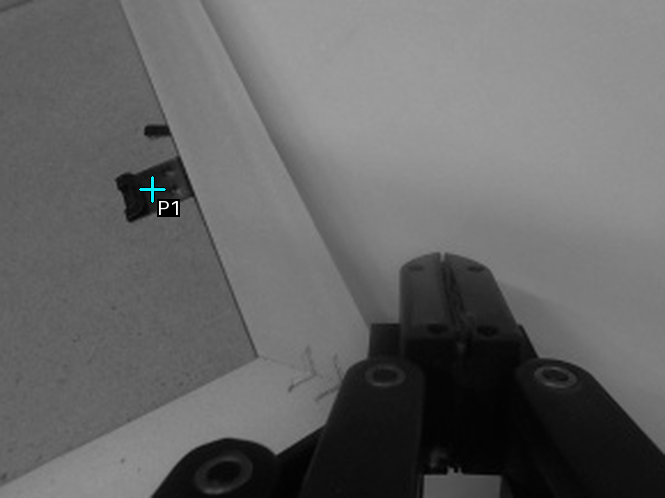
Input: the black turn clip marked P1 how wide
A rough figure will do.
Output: About 2 cm
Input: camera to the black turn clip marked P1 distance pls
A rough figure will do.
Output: About 15 cm
